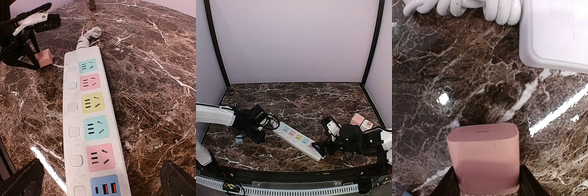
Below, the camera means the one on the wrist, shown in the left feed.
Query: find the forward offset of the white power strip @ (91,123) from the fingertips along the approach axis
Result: 3.9 in
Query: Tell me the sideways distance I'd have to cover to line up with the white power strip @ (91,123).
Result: Left: 0.6 in
